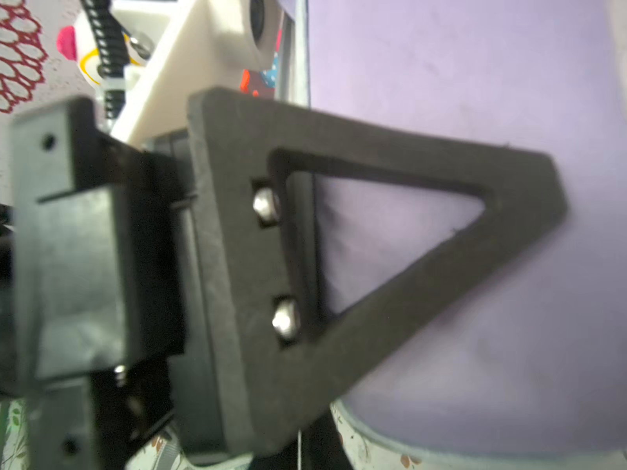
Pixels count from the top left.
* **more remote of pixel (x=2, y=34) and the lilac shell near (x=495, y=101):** Pixel (x=2, y=34).
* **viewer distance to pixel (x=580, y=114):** 2.7 in.
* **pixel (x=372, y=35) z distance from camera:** 3.0 in.
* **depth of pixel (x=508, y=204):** 2.6 in.
